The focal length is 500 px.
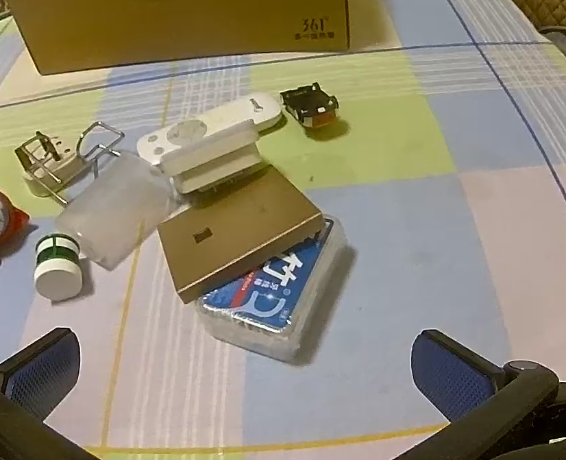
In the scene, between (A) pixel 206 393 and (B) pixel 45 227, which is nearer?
(A) pixel 206 393

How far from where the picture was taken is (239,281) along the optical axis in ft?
0.88

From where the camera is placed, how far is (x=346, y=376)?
258mm

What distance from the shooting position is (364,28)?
0.48m

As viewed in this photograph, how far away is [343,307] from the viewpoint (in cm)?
28.5

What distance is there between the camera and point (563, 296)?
26.9 centimetres

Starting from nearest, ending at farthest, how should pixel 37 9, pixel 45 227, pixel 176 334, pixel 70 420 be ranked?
pixel 70 420
pixel 176 334
pixel 45 227
pixel 37 9

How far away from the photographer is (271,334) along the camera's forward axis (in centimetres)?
25.0

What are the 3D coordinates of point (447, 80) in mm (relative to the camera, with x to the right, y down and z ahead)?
(143, -127, 413)

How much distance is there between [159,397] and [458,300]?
0.17 metres

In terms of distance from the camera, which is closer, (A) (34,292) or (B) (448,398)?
(B) (448,398)

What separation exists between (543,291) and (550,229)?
49 mm

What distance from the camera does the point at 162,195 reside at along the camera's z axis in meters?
0.36

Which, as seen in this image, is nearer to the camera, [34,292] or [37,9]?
[34,292]

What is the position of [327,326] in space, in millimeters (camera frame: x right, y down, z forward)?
(25, 53, 278)

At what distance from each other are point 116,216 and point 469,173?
24.4 centimetres

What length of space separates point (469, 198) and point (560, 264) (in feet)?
0.25

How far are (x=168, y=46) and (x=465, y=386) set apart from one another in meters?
0.44

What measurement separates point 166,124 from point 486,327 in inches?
11.60

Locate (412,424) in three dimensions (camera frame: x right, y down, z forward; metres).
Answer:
(0.065, 0.096, 0.236)

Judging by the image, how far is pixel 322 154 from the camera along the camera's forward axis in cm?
36.9

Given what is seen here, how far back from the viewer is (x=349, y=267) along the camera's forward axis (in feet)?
0.99

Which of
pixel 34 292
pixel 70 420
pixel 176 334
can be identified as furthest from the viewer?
pixel 34 292
